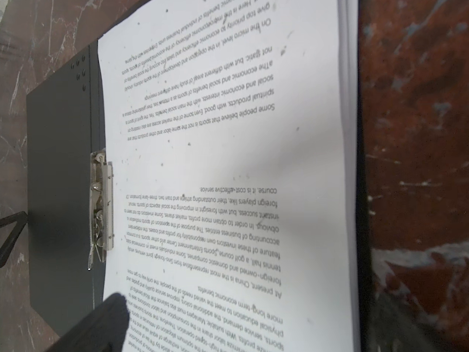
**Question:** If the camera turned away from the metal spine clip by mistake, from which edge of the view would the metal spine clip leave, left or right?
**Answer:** left

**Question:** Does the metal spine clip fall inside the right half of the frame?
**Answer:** no

